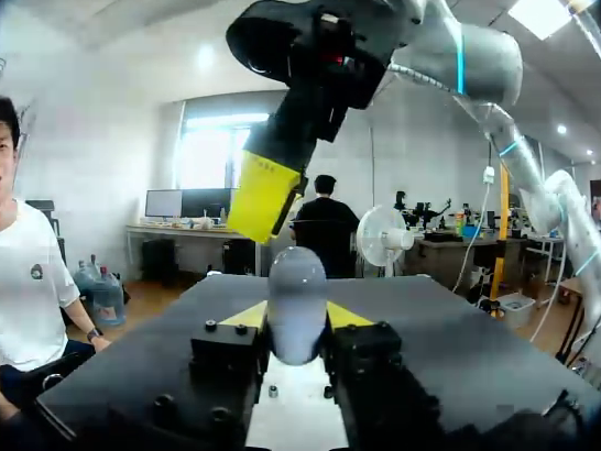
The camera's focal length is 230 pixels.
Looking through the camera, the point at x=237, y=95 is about 276 centimetres away.
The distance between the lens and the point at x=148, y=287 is 222 centimetres.
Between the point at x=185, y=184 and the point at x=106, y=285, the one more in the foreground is the point at x=106, y=285.
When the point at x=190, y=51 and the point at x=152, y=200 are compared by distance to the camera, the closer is the point at x=190, y=51.
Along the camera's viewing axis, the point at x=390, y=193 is 273 centimetres out.
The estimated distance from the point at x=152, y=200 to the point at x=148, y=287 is 107 centimetres.
